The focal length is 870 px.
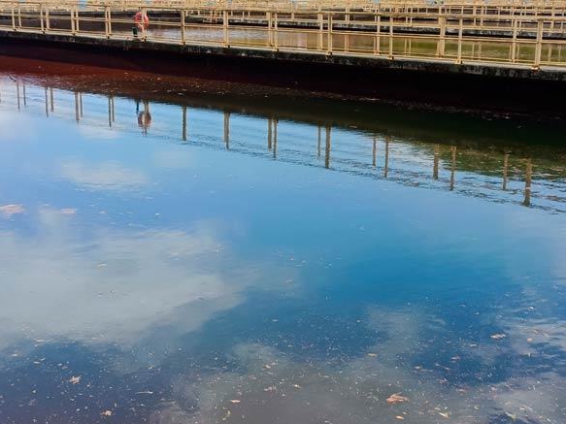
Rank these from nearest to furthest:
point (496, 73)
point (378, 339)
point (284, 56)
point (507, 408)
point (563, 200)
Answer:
1. point (507, 408)
2. point (378, 339)
3. point (563, 200)
4. point (496, 73)
5. point (284, 56)

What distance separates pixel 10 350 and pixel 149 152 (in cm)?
892

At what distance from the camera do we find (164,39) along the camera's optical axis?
30.5m

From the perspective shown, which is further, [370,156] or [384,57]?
[384,57]

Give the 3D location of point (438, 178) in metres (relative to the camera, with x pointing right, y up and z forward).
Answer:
(2.50, 0.54, 13.98)

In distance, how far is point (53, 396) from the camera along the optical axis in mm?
6679

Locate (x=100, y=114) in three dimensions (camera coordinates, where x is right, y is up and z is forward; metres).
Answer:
(-4.35, 2.33, 21.00)

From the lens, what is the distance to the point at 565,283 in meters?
9.09

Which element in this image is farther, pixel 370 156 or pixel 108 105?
pixel 108 105

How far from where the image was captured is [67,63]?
1278 inches

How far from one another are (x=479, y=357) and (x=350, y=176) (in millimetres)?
7067

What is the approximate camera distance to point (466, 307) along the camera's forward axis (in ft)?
27.7

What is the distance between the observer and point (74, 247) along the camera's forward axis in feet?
33.5

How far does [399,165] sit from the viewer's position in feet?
49.1

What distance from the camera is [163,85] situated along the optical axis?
26574mm

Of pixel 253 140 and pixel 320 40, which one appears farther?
pixel 320 40

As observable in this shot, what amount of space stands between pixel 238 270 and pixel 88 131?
987cm

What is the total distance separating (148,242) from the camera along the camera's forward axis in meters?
10.5

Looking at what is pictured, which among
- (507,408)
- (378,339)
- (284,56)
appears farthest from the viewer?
(284,56)

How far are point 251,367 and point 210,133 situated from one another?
11.4m

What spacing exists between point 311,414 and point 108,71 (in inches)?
1009

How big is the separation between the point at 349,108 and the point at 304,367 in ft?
50.1

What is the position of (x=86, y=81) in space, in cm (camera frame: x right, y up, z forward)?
(-621, 414, 2793)
